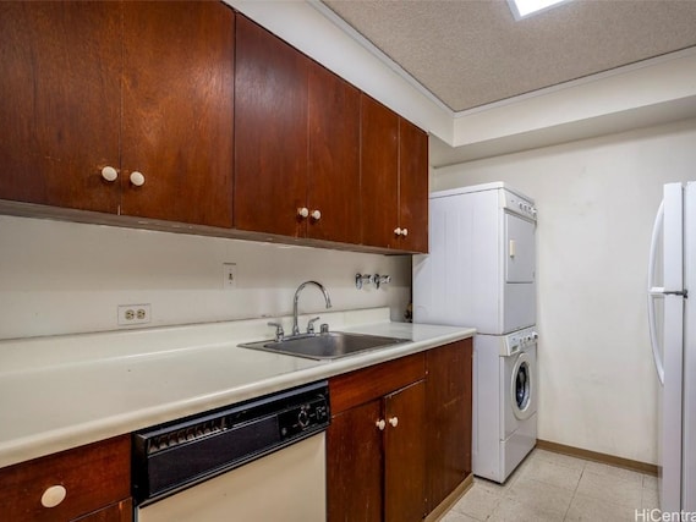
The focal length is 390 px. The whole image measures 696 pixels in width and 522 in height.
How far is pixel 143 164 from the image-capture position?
1.16 metres

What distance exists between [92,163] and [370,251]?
165 cm

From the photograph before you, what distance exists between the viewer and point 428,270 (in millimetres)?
2657

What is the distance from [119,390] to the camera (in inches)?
40.3

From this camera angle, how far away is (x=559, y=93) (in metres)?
2.56

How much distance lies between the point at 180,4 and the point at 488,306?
6.90ft

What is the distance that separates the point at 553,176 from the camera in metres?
2.92

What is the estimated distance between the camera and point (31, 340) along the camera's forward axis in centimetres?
120

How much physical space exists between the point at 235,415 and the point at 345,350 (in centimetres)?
109

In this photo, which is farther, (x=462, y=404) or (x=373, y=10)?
(x=462, y=404)

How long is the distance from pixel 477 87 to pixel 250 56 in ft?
5.58

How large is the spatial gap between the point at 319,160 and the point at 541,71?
1607 mm

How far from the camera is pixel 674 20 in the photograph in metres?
1.91

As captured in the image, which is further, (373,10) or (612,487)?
(612,487)

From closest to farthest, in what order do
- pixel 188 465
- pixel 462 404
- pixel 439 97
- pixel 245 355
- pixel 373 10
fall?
pixel 188 465
pixel 245 355
pixel 373 10
pixel 462 404
pixel 439 97

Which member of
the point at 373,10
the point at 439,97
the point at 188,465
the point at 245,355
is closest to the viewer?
the point at 188,465

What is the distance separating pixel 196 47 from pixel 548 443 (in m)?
3.25

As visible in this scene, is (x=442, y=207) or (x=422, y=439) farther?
(x=442, y=207)

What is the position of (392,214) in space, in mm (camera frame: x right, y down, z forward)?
(246, -261, 2194)

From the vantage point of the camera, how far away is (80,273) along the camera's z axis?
134 centimetres

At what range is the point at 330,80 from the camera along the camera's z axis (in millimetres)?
1811

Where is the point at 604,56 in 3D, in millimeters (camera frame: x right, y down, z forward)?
(1453, -1156, 2229)

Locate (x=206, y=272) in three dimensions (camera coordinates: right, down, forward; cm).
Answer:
(-63, 5, 172)
